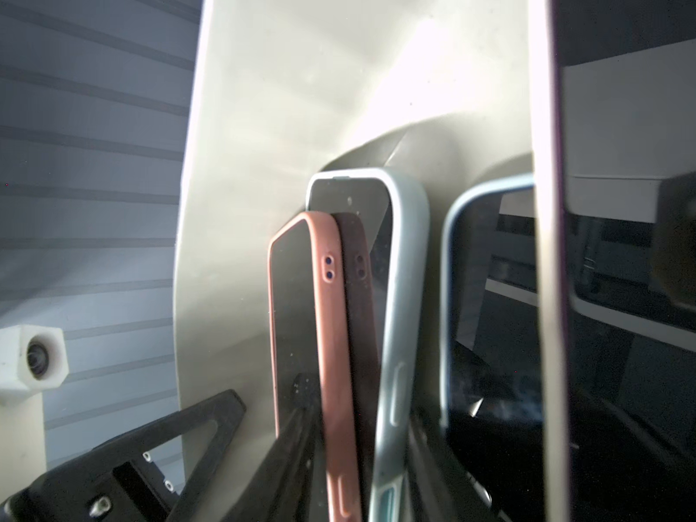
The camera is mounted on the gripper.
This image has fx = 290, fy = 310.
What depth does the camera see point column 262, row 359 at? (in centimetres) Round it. 19
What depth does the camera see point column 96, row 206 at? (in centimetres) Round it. 38
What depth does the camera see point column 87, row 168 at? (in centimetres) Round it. 36
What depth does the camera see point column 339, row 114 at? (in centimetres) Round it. 11
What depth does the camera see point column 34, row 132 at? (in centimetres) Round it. 34
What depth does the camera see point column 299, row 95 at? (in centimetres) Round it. 10
